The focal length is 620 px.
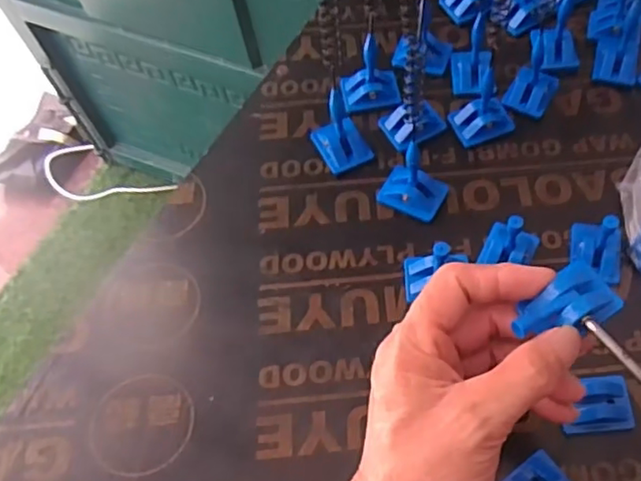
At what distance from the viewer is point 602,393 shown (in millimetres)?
361

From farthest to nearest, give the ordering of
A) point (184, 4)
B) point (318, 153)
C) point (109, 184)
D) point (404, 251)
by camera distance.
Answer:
1. point (109, 184)
2. point (184, 4)
3. point (318, 153)
4. point (404, 251)

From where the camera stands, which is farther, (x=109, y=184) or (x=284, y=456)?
(x=109, y=184)

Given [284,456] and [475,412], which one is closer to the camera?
[475,412]

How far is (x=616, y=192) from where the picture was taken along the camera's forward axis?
17.23 inches

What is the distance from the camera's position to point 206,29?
1.048 meters

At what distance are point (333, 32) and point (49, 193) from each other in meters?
1.323

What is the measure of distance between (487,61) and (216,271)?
0.937 ft

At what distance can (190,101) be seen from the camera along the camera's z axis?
1.248 m

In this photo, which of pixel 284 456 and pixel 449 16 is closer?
pixel 284 456

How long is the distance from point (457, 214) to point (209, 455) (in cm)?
23.4

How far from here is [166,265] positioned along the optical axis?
0.450 m

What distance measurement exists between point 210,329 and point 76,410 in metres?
0.094

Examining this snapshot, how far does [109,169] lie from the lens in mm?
1567

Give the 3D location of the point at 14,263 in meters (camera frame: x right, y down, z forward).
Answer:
(-0.686, 0.061, 1.541)

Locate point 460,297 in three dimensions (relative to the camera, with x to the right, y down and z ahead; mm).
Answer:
(69, 28, 298)

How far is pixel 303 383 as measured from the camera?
395 millimetres

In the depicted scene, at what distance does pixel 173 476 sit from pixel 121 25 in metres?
0.966

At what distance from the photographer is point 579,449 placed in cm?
35.1

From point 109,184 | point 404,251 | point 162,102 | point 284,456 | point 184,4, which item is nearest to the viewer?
point 284,456

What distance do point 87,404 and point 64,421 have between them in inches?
0.63

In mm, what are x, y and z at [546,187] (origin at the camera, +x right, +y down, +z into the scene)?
(169, -40, 449)

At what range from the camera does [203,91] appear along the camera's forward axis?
1.215 meters
